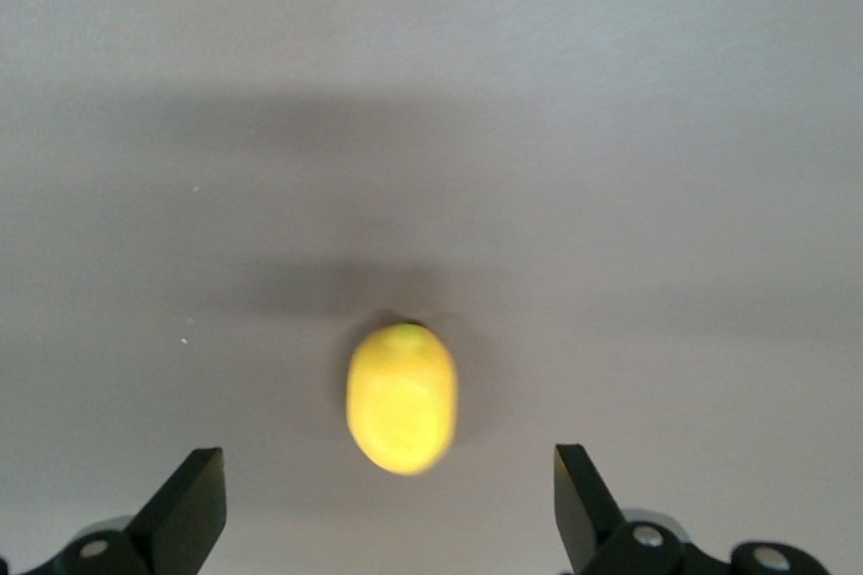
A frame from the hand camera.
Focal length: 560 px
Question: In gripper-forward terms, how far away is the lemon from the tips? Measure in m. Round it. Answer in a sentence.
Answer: It's 0.12 metres.

